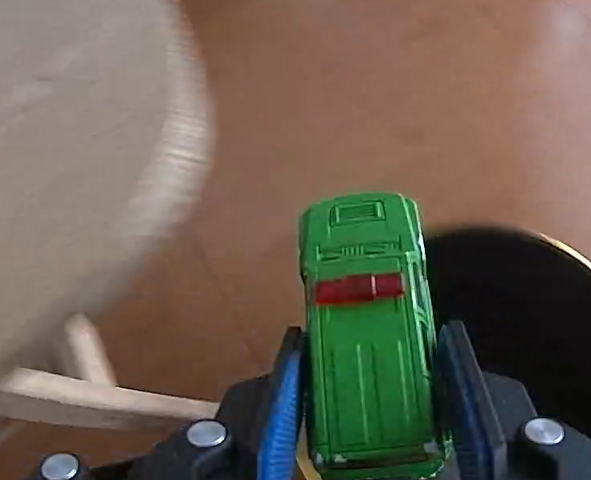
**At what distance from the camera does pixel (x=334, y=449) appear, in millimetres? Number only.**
93

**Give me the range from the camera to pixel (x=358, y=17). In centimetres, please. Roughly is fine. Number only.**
86

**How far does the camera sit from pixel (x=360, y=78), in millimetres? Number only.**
782

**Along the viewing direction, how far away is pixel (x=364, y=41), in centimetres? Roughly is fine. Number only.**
82

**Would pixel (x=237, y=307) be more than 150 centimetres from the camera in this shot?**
no

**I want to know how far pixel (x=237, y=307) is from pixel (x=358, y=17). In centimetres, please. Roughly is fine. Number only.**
59

